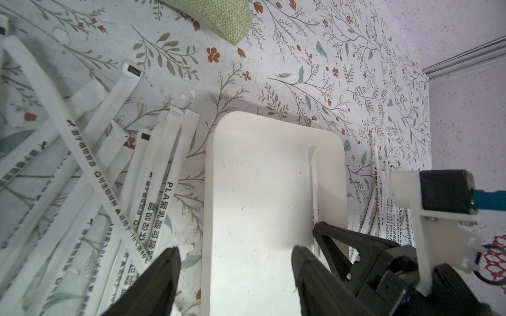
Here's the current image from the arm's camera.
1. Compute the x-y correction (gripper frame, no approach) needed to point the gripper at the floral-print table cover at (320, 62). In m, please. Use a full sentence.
The in-plane displacement from the gripper axis to the floral-print table cover at (320, 62) amounts to 0.132 metres right and 0.087 metres up.
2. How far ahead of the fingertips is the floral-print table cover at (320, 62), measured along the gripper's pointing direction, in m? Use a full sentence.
The axial distance from the jaws to the floral-print table cover at (320, 62) is 0.265 metres.
